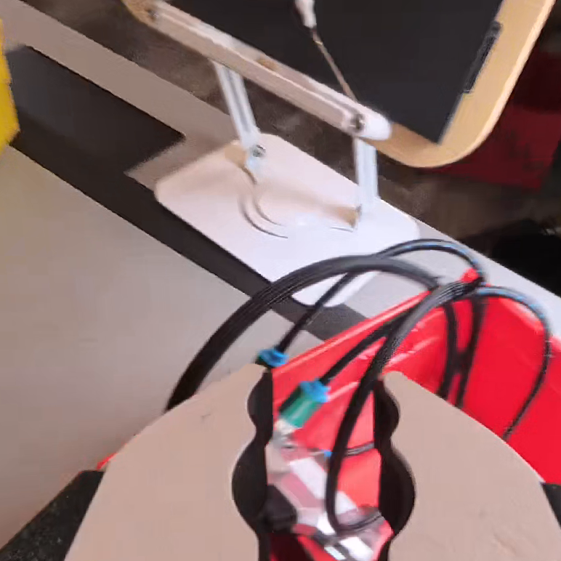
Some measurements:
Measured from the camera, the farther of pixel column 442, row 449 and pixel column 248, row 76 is pixel column 248, row 76.
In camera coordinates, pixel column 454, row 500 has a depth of 0.083 m.
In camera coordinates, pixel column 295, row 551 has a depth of 0.309 m.
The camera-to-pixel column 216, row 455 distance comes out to 0.095 m.
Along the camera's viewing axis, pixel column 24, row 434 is 0.418 m out.
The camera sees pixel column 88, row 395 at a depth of 0.445 m.
